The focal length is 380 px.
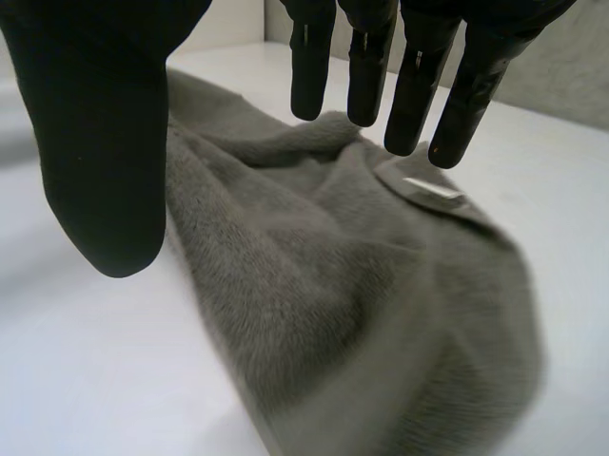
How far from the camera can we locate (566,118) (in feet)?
1.989

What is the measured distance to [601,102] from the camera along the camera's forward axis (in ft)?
1.865

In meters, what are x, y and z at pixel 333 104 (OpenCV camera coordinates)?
(0.056, -0.210, 0.650)

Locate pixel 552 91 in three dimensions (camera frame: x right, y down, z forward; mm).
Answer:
(411, -218, 607)

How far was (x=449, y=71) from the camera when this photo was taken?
2.344 ft

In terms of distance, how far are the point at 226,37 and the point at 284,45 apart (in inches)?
5.77

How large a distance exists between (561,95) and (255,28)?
0.727 m

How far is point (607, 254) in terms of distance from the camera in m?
0.372

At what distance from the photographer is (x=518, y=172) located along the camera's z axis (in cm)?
47.9

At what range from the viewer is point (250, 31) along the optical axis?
0.973 metres

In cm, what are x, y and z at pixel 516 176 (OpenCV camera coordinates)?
(27.3, -6.2, 47.3)

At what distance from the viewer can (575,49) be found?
567 millimetres

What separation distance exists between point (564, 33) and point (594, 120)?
0.141 m

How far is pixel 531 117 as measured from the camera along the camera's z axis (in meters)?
0.623

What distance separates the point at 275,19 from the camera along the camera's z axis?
0.959 m
